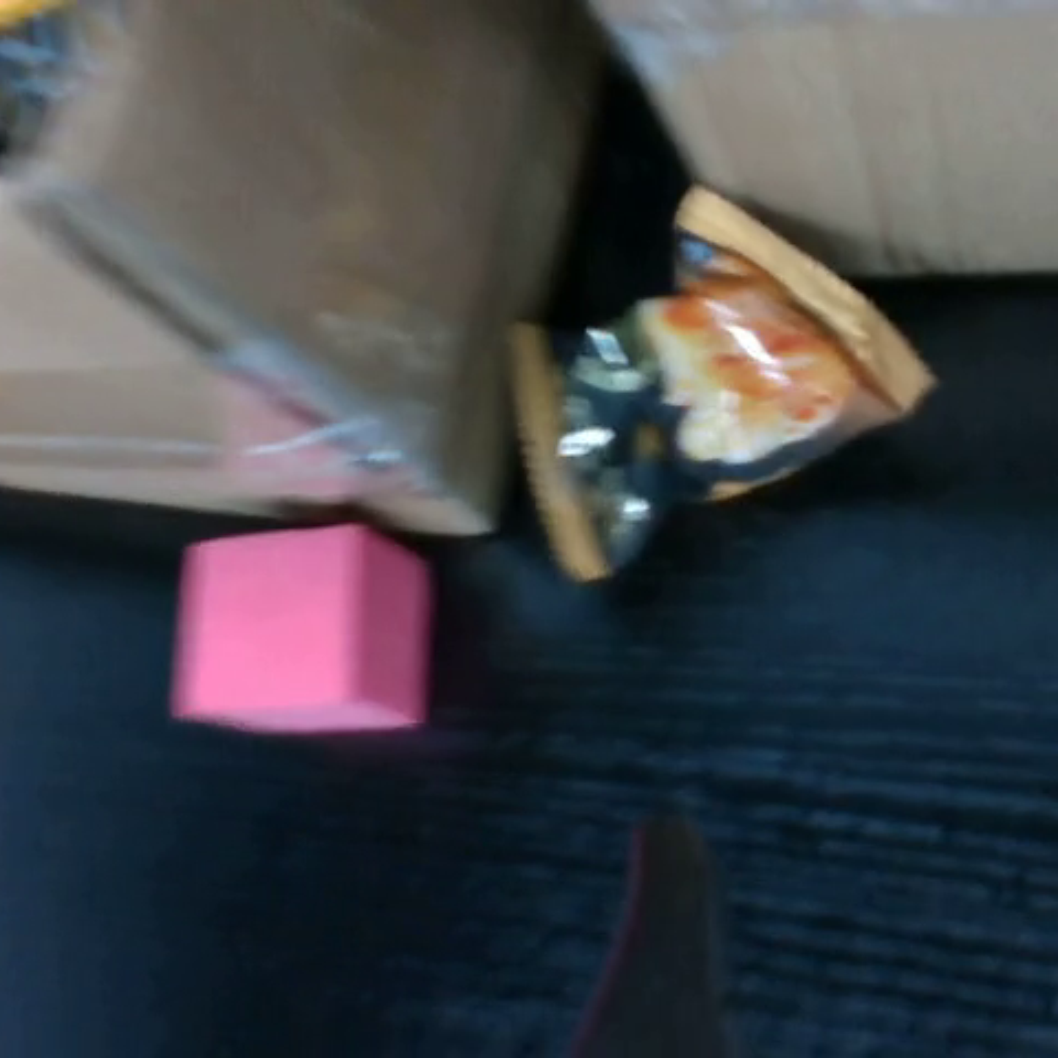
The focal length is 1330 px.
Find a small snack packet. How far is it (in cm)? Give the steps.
Pixel: (732, 380)
Edges: (525, 450), (841, 280)
Apparent size = sqrt((841 - 525)^2 + (450 - 280)^2) = 359 px
Real size: about 7.2 cm
Distance = focal length * real size / apparent size = 1330 * 7.2 / 359 = 26.7 cm
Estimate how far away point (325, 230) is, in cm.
22.0
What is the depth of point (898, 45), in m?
0.194
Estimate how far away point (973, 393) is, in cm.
27.0
